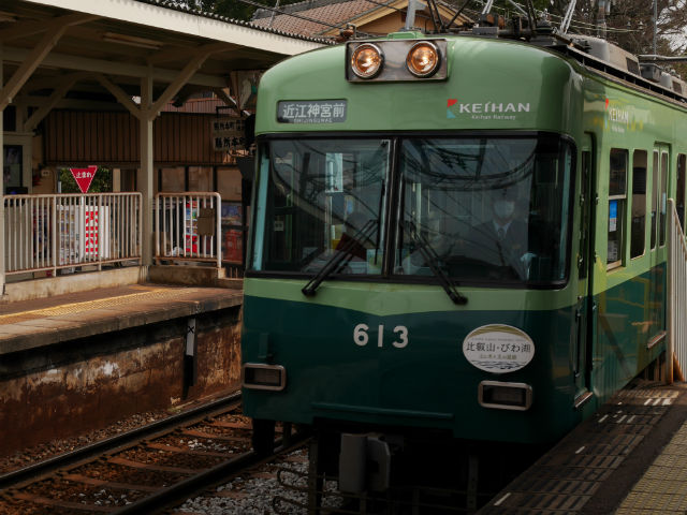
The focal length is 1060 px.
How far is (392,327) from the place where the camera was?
6180 mm

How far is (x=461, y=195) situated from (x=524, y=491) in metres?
1.75

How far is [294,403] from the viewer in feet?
21.4

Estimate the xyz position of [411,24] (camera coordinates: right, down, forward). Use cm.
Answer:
(61, -209, 946)

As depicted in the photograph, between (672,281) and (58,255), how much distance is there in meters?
7.60

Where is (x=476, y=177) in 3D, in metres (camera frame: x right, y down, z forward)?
(0.77, -0.46, 6.14)

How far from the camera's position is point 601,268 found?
705cm

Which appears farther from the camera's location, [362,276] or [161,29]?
[161,29]

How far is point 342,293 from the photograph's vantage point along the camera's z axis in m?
6.30

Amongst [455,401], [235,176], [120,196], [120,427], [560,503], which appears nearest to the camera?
[560,503]

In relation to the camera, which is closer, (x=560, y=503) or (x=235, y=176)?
(x=560, y=503)

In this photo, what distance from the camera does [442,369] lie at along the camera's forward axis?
613 centimetres

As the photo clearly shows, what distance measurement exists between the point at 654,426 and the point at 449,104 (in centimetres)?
261

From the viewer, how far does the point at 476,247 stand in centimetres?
612

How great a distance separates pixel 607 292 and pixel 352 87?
230 centimetres

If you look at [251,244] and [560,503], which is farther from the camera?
[251,244]

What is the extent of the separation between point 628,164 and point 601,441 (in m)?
2.24

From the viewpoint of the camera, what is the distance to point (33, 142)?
16.7 m

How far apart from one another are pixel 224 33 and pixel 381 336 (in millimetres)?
8591

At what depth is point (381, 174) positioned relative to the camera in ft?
20.7

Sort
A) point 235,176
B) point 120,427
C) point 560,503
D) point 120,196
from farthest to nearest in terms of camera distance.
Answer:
point 235,176
point 120,196
point 120,427
point 560,503

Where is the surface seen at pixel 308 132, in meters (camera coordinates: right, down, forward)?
(-0.22, -0.77, 6.54)

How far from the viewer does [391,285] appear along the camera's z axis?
619cm
